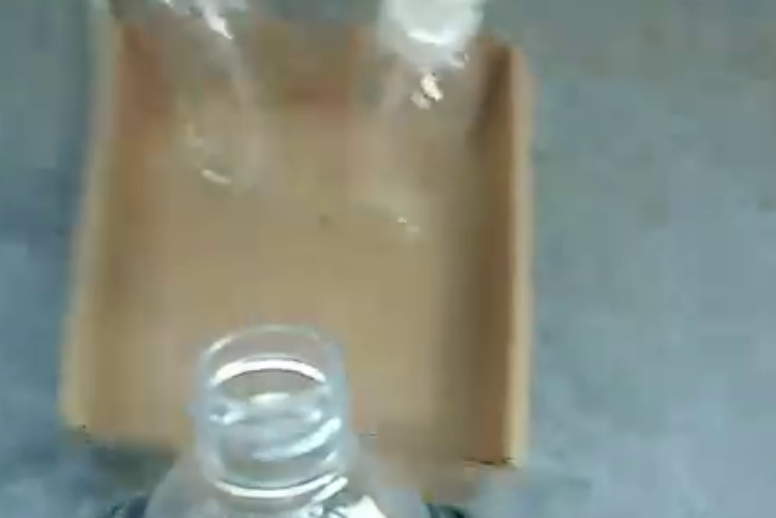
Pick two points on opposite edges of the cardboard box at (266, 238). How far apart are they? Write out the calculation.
Physical size ≈ 15.4 cm
Endpoints: (77, 224), (528, 259)
Apparent size = √((528 - 77)² + (259 - 224)²) = 452 px
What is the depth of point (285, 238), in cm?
32.4
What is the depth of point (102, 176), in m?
0.288
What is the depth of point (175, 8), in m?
0.241
